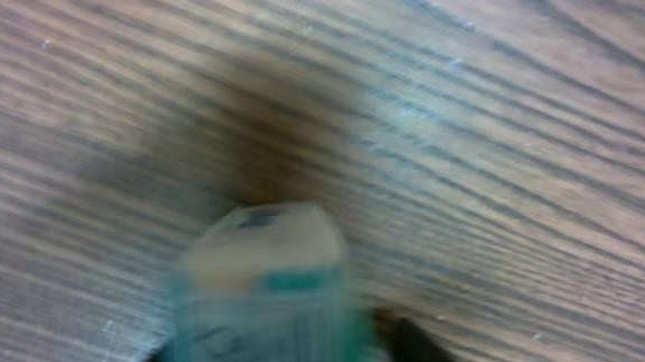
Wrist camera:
<question>Relative to the gripper's current aim, how far over and up or down is the small teal plastic packet?</question>
<answer>0.7 centimeters left, 2.0 centimeters up</answer>
<question>From where this photo was taken, how far away is the small teal plastic packet?</question>
<answer>6.8 centimeters</answer>
